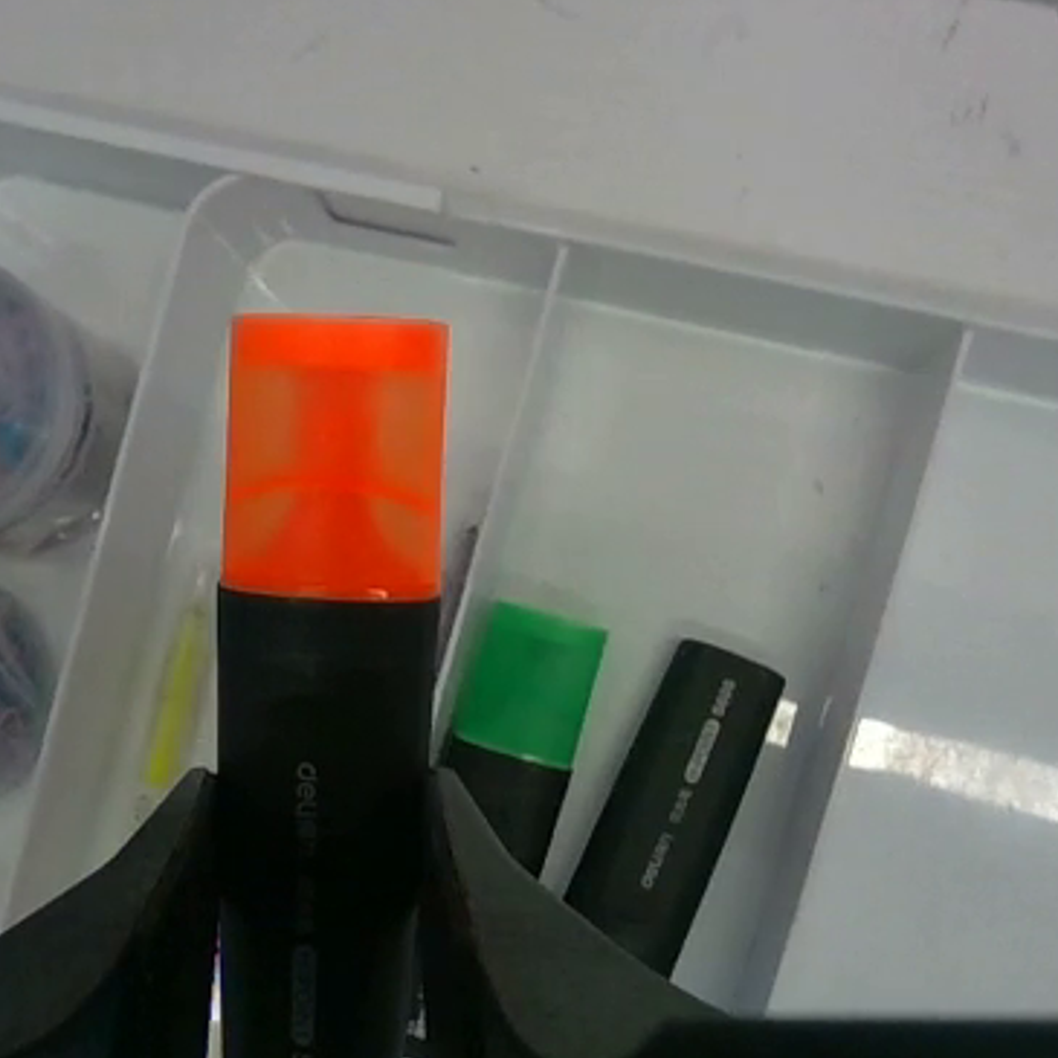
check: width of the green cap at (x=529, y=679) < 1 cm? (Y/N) N
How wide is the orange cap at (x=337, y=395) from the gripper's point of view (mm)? Probably around 24 mm.
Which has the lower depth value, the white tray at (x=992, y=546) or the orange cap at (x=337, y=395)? The orange cap is closest.
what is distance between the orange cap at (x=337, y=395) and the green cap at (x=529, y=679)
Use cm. They're about 13.3 cm apart.
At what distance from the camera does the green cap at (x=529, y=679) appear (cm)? It's about 24.5 cm away.
